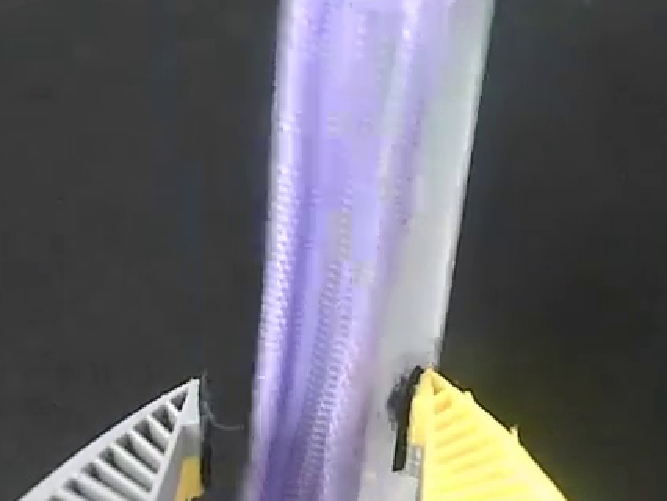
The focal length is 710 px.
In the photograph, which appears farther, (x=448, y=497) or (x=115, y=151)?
(x=115, y=151)

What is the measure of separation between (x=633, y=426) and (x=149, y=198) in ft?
0.774

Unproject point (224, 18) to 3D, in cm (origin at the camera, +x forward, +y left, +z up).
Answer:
(40.0, 6.1, 13.0)

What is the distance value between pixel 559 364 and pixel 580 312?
2.7 centimetres

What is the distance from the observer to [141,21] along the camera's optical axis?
1.309ft

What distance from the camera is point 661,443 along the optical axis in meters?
0.284

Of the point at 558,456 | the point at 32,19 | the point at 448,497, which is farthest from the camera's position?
the point at 32,19

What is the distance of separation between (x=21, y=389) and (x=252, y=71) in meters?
0.200

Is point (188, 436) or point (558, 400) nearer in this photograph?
point (188, 436)

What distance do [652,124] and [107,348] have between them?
279 mm

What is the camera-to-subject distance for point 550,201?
340 mm

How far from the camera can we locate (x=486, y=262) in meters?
0.324

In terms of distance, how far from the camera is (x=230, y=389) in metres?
0.296

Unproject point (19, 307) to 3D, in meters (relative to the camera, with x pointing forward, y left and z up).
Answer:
(0.315, 0.144, -0.026)

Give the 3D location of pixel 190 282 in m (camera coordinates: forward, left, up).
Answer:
(0.321, 0.066, -0.015)

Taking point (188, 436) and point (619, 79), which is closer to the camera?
point (188, 436)

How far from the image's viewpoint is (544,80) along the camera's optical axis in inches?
14.72

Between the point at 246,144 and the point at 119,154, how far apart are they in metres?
0.065

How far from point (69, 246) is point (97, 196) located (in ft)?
0.097

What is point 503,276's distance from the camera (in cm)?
32.1

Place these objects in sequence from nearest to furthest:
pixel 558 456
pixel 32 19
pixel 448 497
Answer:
1. pixel 448 497
2. pixel 558 456
3. pixel 32 19

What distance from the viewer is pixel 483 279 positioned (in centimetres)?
32.0

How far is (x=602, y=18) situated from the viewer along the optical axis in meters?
0.392
